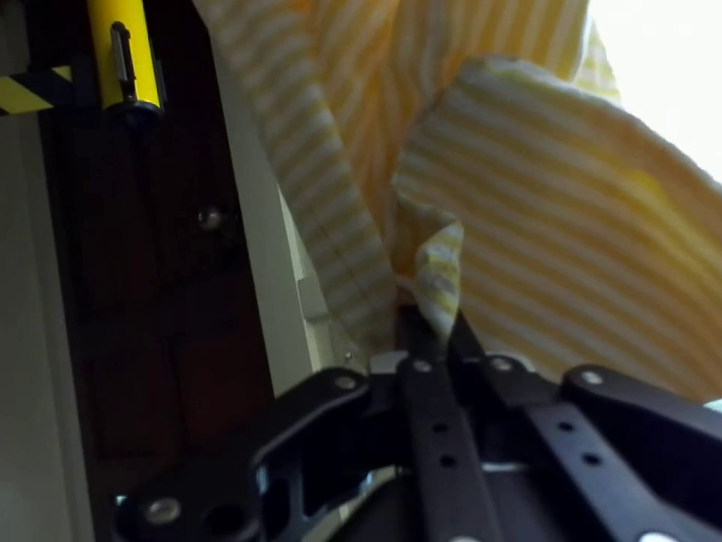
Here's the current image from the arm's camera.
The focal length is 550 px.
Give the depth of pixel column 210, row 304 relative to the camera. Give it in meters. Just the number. 1.28
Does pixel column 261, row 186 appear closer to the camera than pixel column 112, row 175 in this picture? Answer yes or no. Yes
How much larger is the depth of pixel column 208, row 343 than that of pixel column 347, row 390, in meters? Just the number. 1.18
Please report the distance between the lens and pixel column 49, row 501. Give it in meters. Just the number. 1.56
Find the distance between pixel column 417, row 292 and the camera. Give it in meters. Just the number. 0.16
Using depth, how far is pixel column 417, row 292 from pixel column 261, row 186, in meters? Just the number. 1.00
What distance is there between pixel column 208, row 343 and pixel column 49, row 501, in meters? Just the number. 0.79
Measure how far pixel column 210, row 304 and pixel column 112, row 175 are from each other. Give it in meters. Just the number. 0.57
